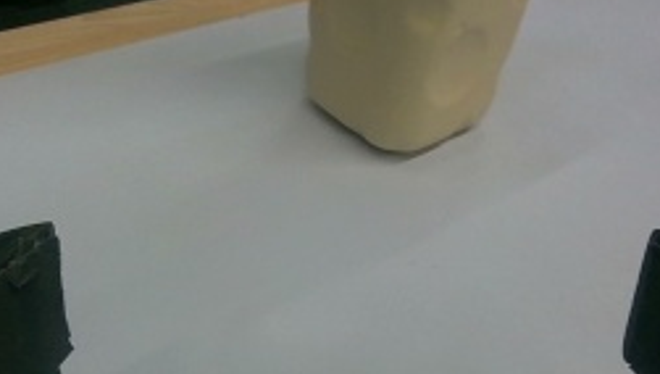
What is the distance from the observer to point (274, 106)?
1.052ft

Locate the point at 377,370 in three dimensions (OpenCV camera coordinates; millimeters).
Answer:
(17, 65, 200)

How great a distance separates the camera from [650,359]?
86mm

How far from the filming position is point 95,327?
0.20 m

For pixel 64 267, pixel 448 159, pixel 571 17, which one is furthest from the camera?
pixel 571 17

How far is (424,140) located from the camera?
0.947 feet

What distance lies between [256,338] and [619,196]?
0.20m

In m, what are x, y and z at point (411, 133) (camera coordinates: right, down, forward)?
(0.039, -0.025, 0.280)

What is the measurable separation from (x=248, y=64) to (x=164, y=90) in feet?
0.19

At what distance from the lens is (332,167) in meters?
0.28

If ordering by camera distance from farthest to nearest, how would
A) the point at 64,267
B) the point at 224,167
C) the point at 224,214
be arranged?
the point at 224,167 > the point at 224,214 > the point at 64,267

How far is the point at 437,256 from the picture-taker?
246mm

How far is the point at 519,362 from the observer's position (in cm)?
21.0

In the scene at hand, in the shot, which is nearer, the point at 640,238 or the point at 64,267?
the point at 64,267

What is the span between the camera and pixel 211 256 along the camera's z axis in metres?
0.23

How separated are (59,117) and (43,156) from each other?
34 millimetres

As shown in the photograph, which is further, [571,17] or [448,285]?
[571,17]

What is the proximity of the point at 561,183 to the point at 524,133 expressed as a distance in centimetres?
4.3

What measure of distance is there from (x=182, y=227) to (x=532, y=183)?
173 mm

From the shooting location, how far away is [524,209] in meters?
0.28

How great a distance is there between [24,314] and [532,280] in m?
0.21

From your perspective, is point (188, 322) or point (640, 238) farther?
point (640, 238)

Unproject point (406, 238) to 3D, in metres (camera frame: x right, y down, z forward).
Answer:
(0.033, 0.023, 0.252)
